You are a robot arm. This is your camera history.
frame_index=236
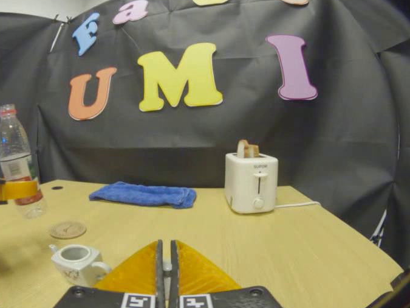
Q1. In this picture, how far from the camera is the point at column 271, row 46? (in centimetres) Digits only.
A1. 61.6

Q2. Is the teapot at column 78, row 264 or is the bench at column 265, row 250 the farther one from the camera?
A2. bench

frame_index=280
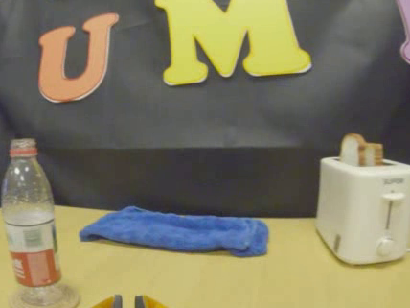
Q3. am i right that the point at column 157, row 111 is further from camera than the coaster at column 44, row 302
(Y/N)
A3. Y.

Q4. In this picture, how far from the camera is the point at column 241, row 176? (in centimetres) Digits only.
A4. 69.4

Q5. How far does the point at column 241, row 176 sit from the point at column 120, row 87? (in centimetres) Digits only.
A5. 42.6

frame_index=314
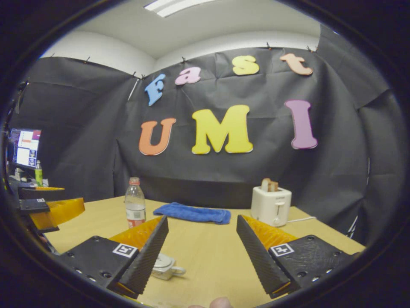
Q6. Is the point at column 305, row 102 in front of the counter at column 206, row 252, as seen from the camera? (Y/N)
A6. N.

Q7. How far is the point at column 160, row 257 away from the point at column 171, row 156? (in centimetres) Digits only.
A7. 68.7

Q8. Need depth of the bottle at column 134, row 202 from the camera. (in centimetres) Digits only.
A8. 31.1

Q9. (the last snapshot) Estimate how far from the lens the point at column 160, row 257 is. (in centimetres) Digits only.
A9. 24.3

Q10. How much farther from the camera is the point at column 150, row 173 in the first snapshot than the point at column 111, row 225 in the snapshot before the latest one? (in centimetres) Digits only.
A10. 19.4

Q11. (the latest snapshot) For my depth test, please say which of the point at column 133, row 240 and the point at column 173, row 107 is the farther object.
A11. point at column 173, row 107

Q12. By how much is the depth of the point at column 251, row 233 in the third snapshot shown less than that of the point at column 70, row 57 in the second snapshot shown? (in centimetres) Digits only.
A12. 76.7

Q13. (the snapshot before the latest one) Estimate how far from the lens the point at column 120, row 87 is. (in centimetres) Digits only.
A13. 80.3

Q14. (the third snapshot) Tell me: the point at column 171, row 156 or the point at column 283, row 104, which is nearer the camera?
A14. point at column 283, row 104

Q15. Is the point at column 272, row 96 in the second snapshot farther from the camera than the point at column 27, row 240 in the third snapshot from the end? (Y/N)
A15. Y.

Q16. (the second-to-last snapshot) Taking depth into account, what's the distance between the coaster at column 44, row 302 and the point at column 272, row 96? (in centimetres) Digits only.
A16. 61.3

